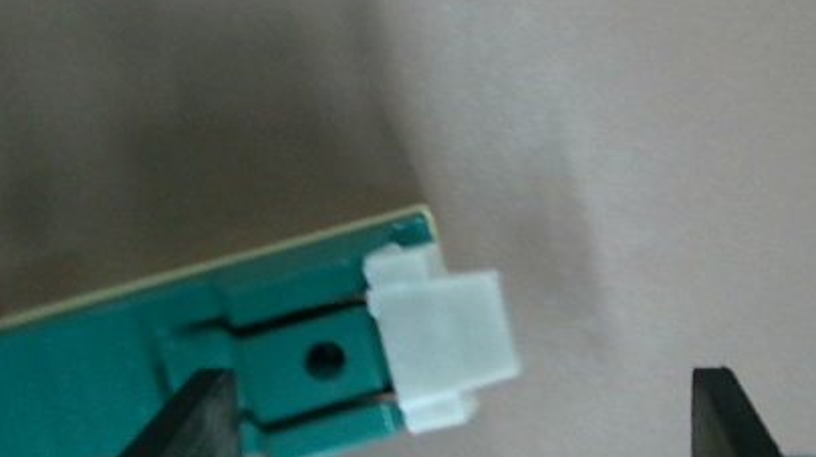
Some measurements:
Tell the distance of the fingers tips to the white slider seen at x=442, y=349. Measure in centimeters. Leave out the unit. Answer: 1.2
